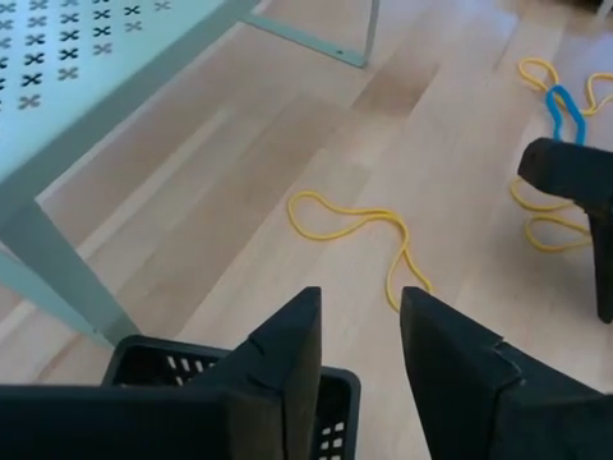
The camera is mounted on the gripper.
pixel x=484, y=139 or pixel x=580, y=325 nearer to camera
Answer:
pixel x=580, y=325
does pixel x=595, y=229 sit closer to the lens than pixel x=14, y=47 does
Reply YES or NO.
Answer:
NO
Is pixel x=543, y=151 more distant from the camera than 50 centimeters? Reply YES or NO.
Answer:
NO
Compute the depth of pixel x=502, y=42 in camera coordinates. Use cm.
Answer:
41.5
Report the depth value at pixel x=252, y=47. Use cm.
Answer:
39.4
